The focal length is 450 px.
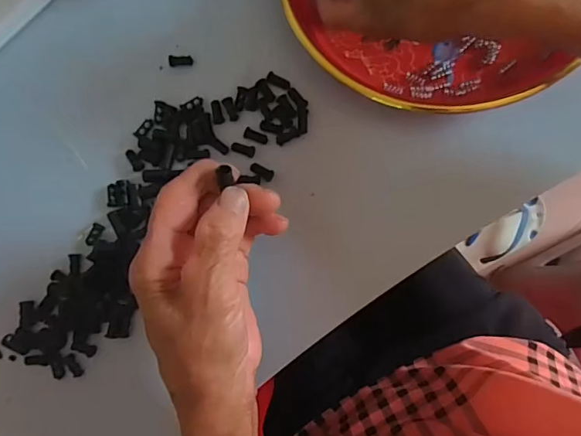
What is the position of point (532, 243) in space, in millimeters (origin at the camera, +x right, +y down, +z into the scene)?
(510, 54, 922)

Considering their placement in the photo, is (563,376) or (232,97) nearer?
(232,97)

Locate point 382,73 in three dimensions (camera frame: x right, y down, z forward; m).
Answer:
(0.063, -0.098, 0.303)

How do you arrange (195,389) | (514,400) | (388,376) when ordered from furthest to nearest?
(388,376) → (514,400) → (195,389)

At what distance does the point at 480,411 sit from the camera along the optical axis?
326 mm

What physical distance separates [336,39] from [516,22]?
0.129 metres

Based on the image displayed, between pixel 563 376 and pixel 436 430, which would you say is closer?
pixel 436 430

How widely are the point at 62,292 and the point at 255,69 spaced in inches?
8.16

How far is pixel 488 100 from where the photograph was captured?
0.284 meters

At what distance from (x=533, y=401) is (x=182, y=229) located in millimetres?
254

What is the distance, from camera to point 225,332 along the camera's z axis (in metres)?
0.218

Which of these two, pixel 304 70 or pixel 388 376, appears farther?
pixel 388 376

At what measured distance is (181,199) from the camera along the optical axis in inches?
9.43

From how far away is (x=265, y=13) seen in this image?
0.325 meters

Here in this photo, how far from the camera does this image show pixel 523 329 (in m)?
0.404

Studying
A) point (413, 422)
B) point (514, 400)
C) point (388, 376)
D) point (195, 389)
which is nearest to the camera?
point (195, 389)

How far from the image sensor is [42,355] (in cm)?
32.5

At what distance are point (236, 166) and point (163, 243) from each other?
98mm

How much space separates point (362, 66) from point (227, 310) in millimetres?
187

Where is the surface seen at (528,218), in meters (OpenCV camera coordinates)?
(0.505, 0.001, 0.933)

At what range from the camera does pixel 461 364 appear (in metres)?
0.370

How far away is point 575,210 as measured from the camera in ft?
2.932

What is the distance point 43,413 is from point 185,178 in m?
0.432
